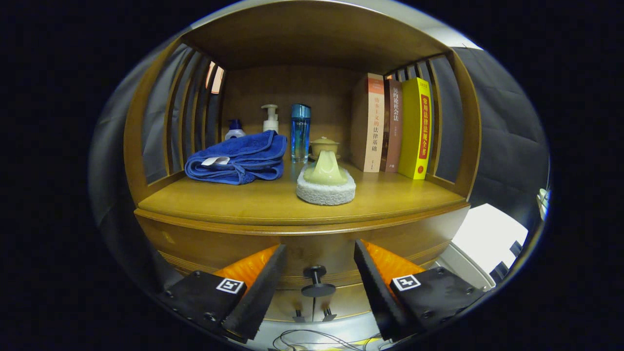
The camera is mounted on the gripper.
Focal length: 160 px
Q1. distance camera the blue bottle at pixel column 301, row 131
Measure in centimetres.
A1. 41.4

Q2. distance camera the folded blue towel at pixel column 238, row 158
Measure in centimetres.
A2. 24.4

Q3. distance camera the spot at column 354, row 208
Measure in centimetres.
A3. 17.8

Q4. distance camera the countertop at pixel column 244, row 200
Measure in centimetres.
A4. 18.5

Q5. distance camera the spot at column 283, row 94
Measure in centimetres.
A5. 41.6

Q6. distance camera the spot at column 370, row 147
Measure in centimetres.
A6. 33.8

